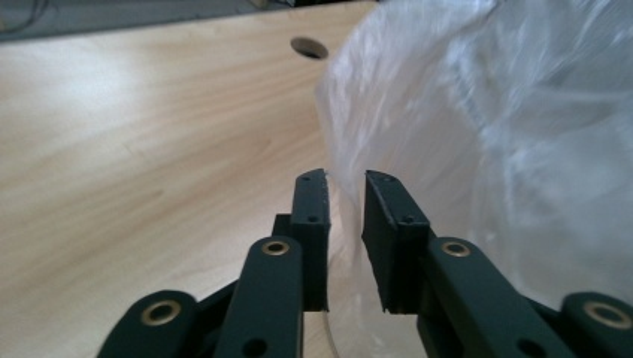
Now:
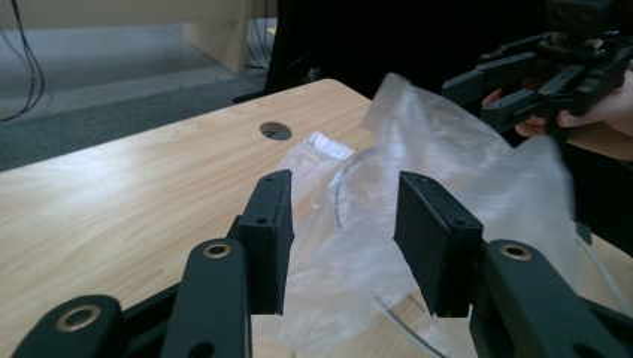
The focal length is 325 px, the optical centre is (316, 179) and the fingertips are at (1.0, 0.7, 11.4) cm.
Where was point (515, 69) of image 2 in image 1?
out of view
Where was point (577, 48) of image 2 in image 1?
out of view
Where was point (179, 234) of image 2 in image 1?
[185, 152]
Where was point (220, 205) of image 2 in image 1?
[239, 123]
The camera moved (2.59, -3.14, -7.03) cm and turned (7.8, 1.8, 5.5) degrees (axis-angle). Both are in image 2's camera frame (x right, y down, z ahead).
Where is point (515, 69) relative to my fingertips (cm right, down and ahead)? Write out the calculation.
In image 1: out of view, so can't triangulate
Depth by eye ~ 27.5 cm
Right of the camera ~ 17.0 cm
Down from the camera ~ -9.4 cm
Offset = (right, down, depth) - fingertips = (17.0, -9.4, 27.5) - (1.0, 0.7, 11.4) = (16.0, -10.1, 16.1) cm
Between the fingers? no
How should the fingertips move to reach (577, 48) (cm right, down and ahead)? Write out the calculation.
In image 1: out of view, so can't triangulate
Depth by eye ~ 25.1 cm
Right of the camera ~ 20.3 cm
Down from the camera ~ -10.2 cm
Offset = (right, down, depth) - fingertips = (20.3, -10.2, 25.1) - (1.0, 0.7, 11.4) = (19.3, -10.9, 13.7) cm
Between the fingers? no
